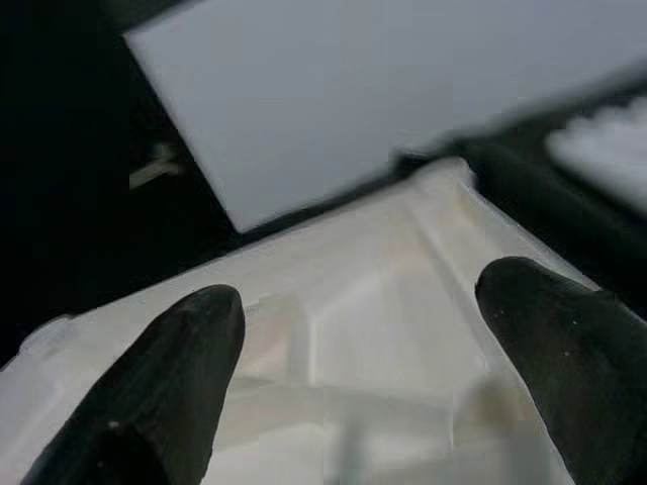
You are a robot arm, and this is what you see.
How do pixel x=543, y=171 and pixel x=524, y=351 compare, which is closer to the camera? Pixel x=524, y=351.
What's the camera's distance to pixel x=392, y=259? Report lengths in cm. 30.9cm.
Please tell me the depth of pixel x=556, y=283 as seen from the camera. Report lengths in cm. 8.1cm.
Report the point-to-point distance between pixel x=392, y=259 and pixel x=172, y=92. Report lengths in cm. 41.5cm.
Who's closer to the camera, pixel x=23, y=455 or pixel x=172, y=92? Pixel x=23, y=455.
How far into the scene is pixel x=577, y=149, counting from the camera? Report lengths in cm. 36.5cm.
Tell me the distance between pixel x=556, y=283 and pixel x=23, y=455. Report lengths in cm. 37.8cm.
